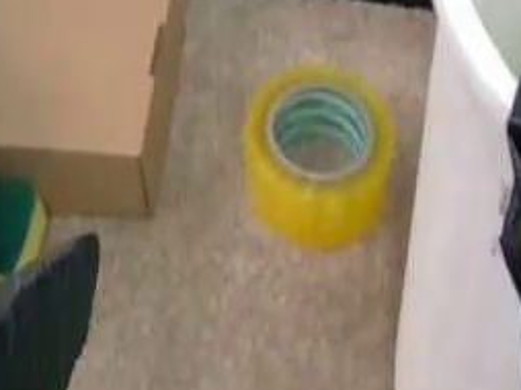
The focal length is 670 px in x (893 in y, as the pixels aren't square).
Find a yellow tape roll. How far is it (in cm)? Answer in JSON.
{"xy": [323, 206], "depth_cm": 51.6}
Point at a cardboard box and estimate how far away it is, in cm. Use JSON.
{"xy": [39, 50], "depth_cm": 54.3}
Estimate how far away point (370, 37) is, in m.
0.665
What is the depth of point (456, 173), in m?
0.296
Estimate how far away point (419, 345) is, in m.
0.387
